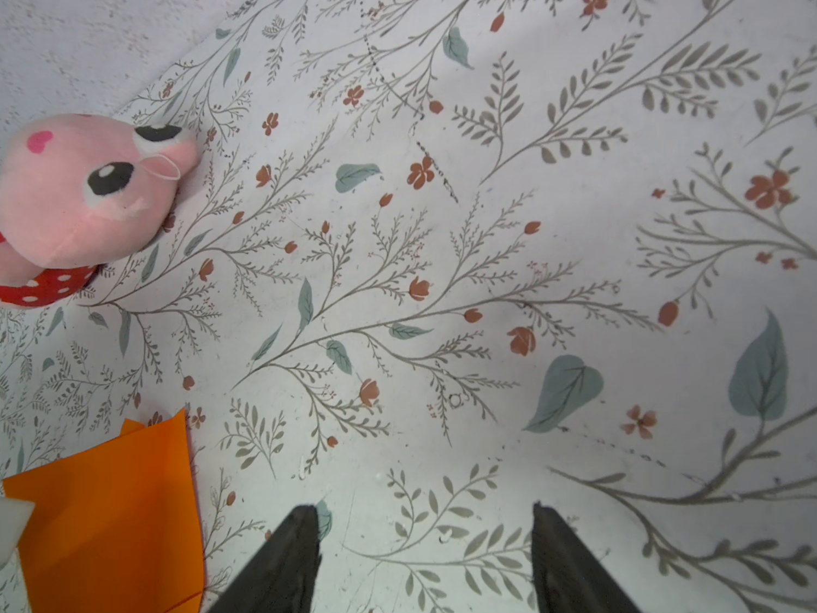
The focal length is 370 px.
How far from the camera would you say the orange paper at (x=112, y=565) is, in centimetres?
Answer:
About 19.8 cm from the camera.
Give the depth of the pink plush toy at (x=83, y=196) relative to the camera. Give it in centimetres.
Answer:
About 23.4 cm.
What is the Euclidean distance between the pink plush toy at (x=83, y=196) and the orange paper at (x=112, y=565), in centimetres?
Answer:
Approximately 20.7 cm.
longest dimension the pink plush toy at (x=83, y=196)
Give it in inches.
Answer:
Around 6.7 in long.
